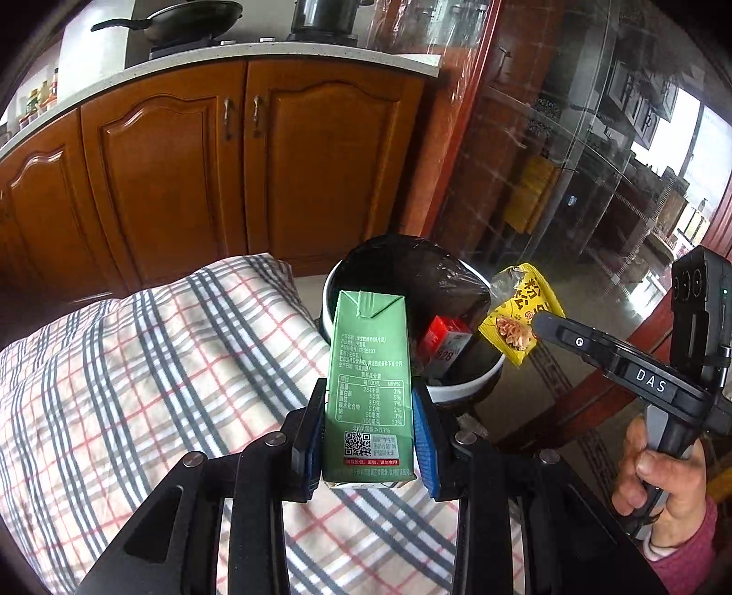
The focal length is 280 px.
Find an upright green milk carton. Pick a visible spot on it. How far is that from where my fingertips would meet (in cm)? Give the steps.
Where the fingertips would meet: pixel (370, 387), depth ≈ 13.1 cm
Upright green milk carton: pixel (368, 393), depth ≈ 10.2 cm
Ahead = object depth - fingertip depth = 10.2 - 13.1 = -2.9 cm
Right of the fingertips ≈ -0.1 cm
Down from the fingertips ≈ -0.5 cm
Total distance = sqrt(ahead^2 + right^2 + down^2) = sqrt((-2.9)^2 + (-0.1)^2 + (-0.5)^2) = 2.9 cm
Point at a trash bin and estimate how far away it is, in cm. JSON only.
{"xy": [462, 389], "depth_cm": 22.0}
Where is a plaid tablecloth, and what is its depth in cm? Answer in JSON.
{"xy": [137, 366], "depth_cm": 19.2}
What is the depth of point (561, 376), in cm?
90.5
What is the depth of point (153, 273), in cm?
68.4
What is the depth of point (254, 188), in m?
0.644
